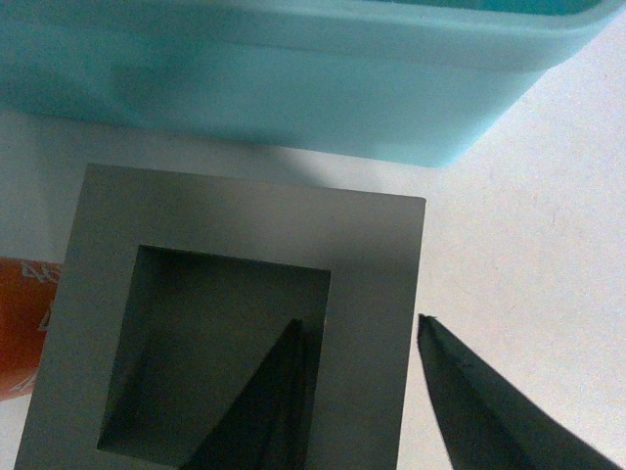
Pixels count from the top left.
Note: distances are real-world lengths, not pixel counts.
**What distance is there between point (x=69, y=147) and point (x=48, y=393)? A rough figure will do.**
152mm

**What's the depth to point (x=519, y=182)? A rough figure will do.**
172mm

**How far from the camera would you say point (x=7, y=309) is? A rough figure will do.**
108mm

